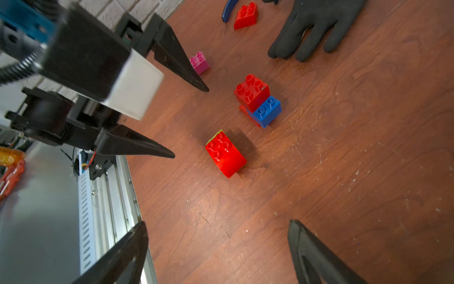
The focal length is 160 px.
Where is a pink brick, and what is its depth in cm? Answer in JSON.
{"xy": [199, 63], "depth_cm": 31.3}
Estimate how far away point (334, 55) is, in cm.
21.8
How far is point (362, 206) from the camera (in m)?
0.15
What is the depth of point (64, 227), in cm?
33.2
